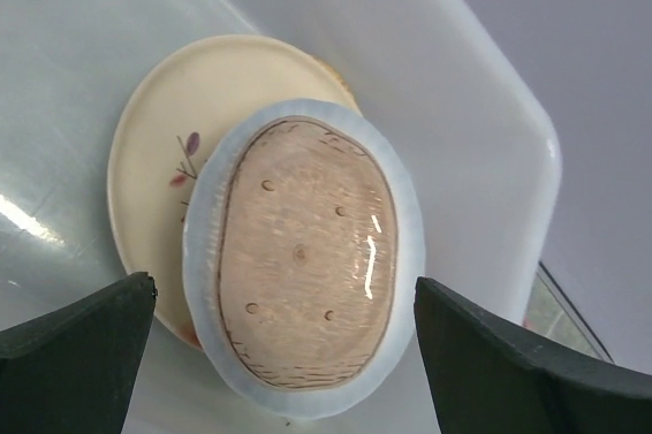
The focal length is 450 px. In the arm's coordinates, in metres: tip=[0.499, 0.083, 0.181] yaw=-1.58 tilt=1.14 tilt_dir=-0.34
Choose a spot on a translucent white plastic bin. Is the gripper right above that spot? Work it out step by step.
Translucent white plastic bin: at (47, 39)
Where the gripper would land: (193, 288)
Error right in the image ≈ -0.065 m
Error up in the image ≈ 0.143 m
Image right, in the arm's axes = (cos(yaw), sin(yaw)) = (cos(-1.58), sin(-1.58)) = (-0.009, -1.000)
Image up, in the arm's axes = (-sin(yaw), cos(yaw)) = (1.000, -0.009)
Move = error right * image right + error up * image up = -0.065 * (-0.009, -1.000) + 0.143 * (1.000, -0.009) = (0.144, 0.064) m
Target = tip + move = (0.499, 0.083) + (0.144, 0.064) = (0.643, 0.147) m
Distance to move = sqrt(0.144^2 + 0.064^2) = 0.158 m
Lined up (within 0.02 m)? 0.158 >= 0.02, so no
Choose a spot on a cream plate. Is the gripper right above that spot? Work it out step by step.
Cream plate: at (212, 84)
Where the gripper would land: (193, 288)
Error right in the image ≈ 0.022 m
Error up in the image ≈ 0.126 m
Image right, in the arm's axes = (cos(yaw), sin(yaw)) = (cos(-1.58), sin(-1.58)) = (-0.009, -1.000)
Image up, in the arm's axes = (-sin(yaw), cos(yaw)) = (1.000, -0.009)
Move = error right * image right + error up * image up = 0.022 * (-0.009, -1.000) + 0.126 * (1.000, -0.009) = (0.126, -0.023) m
Target = tip + move = (0.499, 0.083) + (0.126, -0.023) = (0.625, 0.060) m
Distance to move = sqrt(0.126^2 + (-0.023)^2) = 0.128 m
Lined up (within 0.02 m)? 0.128 >= 0.02, so no
